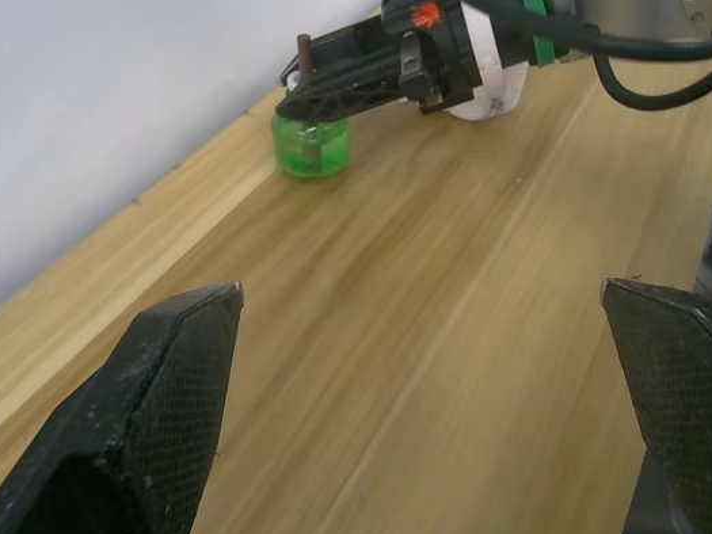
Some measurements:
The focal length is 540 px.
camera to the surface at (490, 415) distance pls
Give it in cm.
roughly 23.7 centimetres
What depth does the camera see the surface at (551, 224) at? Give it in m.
roughly 0.305 metres
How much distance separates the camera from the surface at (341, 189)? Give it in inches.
roughly 12.9 inches
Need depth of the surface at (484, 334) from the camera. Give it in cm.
roughly 26.2 centimetres
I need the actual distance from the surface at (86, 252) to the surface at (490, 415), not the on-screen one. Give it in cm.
roughly 23.7 centimetres
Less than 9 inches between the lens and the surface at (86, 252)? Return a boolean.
false
